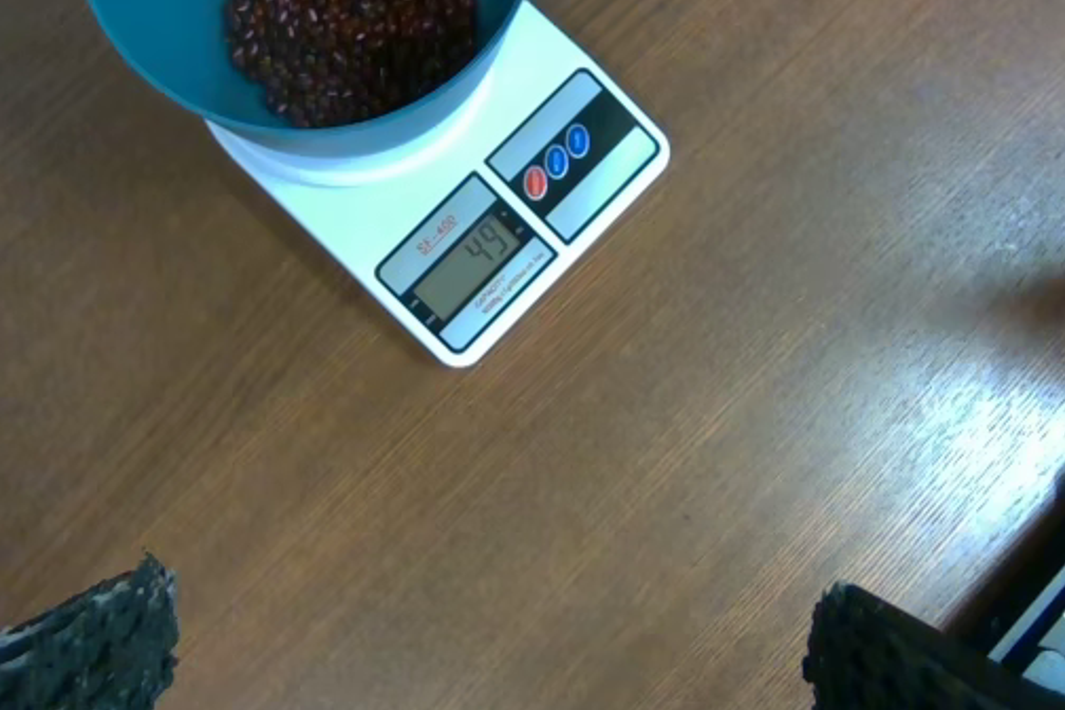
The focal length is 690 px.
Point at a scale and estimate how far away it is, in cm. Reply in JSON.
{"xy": [457, 216], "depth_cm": 31.8}
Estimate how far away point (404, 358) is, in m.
0.33
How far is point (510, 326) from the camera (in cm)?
32.2
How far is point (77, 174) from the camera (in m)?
0.34
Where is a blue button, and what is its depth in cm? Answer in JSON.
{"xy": [580, 140], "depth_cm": 32.5}
